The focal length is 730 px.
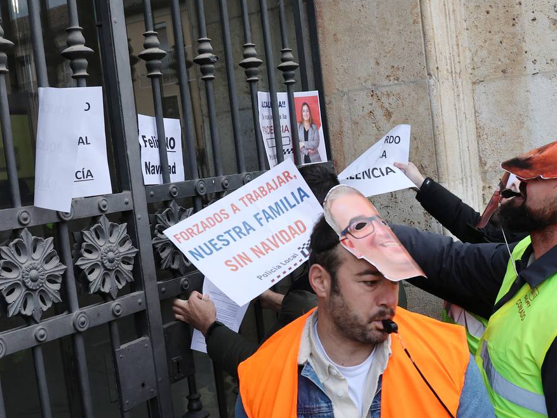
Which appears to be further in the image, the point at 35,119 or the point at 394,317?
the point at 35,119

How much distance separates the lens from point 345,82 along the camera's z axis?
392 centimetres

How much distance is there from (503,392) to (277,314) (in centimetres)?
99

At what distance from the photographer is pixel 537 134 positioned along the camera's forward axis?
4.21 meters

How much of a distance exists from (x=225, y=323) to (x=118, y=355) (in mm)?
494

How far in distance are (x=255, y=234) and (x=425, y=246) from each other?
2.71ft

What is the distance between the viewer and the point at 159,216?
2.66 metres

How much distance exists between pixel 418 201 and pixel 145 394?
1.80 metres

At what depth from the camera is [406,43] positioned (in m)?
3.78

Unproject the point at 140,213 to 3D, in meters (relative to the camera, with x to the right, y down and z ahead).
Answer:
(-0.48, 0.01, 2.56)

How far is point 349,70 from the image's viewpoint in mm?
3908

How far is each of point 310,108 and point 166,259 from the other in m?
1.37

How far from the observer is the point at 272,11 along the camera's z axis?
3.88 meters

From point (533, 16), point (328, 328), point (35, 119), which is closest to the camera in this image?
point (328, 328)

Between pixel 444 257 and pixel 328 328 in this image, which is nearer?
pixel 328 328

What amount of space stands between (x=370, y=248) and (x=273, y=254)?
2.20ft

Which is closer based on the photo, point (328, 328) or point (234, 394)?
point (328, 328)

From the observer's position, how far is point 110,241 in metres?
2.45

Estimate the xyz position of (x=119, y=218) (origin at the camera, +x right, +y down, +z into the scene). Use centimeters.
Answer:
(-58, 4, 269)

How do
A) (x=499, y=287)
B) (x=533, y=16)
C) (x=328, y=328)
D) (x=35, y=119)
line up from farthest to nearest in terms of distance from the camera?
1. (x=533, y=16)
2. (x=35, y=119)
3. (x=499, y=287)
4. (x=328, y=328)

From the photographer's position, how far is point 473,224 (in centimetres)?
355

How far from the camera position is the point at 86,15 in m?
3.62

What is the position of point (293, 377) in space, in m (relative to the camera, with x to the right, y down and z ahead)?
(0.04, 0.47, 2.04)
